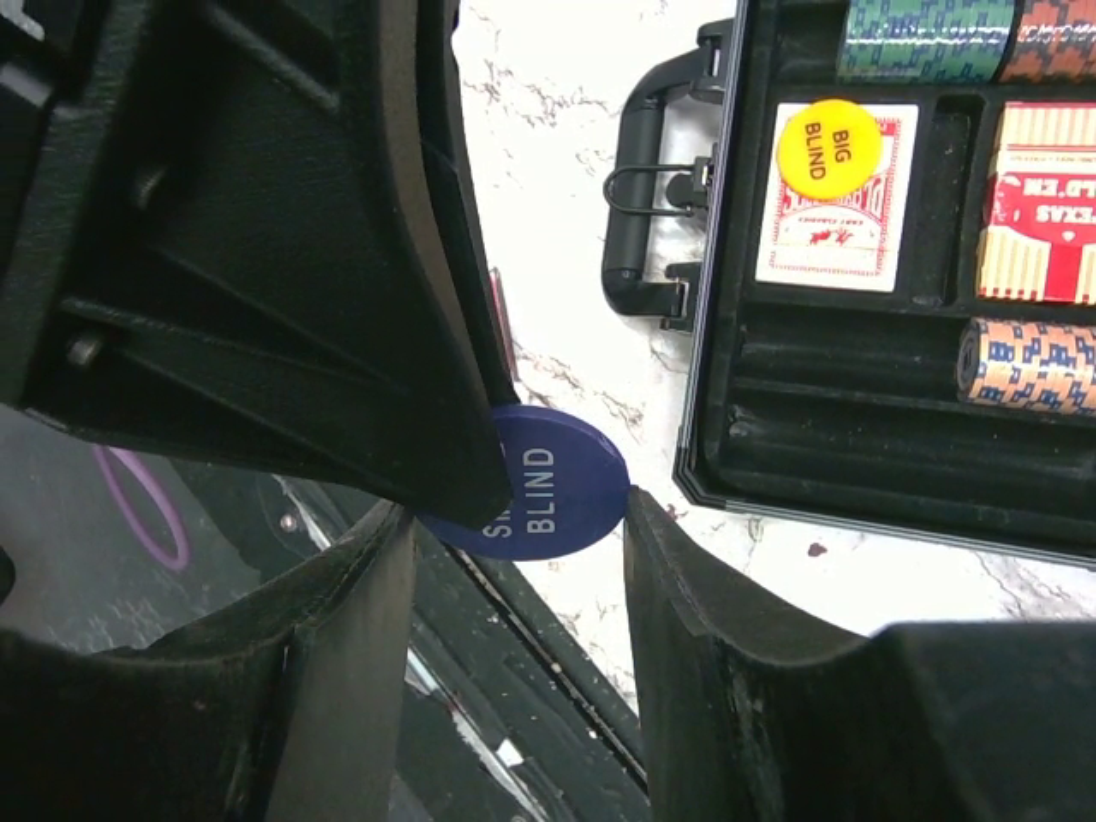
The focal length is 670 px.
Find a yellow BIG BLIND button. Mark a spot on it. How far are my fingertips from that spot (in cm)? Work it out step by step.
Where the fingertips would meet: at (526, 504), depth ≈ 14.9 cm
Yellow BIG BLIND button: at (831, 144), depth ≈ 32.7 cm
Ahead = object depth − fingertip depth = 32.7 − 14.9 = 17.8 cm
Right of the fingertips ≈ 14.3 cm
Down from the fingertips ≈ -15.3 cm
Total distance = √(ahead² + right² + down²) = √(17.8² + 14.3² + (-15.3)²) = 27.5 cm
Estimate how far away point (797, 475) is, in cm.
33.1
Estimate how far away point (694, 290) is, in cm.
33.0
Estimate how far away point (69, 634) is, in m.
0.506
